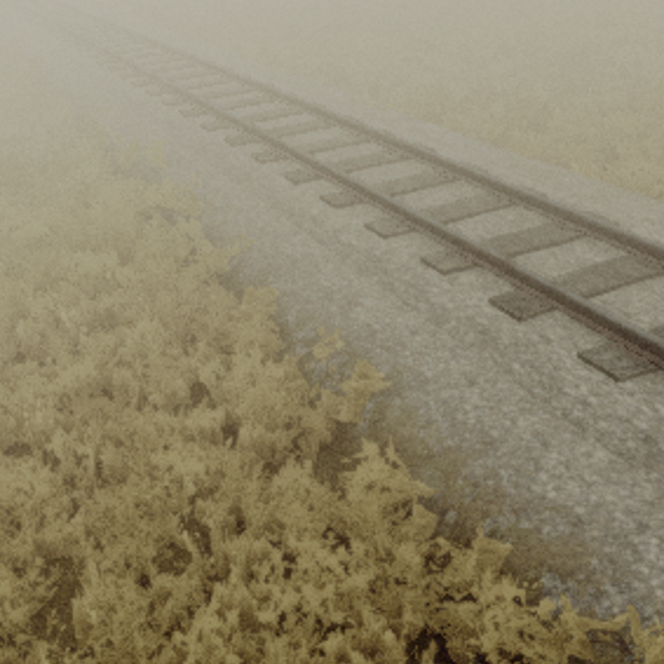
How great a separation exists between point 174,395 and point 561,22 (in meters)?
20.6

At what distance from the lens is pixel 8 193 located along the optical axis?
40.2ft

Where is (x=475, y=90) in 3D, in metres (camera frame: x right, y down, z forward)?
(2.83, -4.92, 16.09)

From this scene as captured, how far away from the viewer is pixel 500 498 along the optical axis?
579cm

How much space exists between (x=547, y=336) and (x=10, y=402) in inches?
204

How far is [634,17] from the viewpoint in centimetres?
2364

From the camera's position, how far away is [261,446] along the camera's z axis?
6750 mm

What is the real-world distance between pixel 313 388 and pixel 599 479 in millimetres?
2762

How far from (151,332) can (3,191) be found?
6629 mm

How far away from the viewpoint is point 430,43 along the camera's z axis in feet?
68.3

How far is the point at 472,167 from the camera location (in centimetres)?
1097

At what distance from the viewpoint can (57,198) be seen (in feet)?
40.0

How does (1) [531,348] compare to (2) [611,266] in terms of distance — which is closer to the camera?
(1) [531,348]

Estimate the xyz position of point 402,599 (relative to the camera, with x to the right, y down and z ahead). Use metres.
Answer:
(0.46, 1.83, 5.13)

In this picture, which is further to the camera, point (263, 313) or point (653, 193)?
point (653, 193)

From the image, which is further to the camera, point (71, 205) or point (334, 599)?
point (71, 205)

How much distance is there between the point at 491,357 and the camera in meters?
7.28

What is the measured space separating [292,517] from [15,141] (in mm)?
13100

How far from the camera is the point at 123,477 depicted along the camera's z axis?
260 inches

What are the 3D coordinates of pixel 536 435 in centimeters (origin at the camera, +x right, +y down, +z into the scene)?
(162, 85, 630)

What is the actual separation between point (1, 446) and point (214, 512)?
8.33 feet

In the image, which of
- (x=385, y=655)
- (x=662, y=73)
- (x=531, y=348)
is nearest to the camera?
(x=385, y=655)

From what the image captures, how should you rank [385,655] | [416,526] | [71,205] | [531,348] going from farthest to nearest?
[71,205], [531,348], [416,526], [385,655]
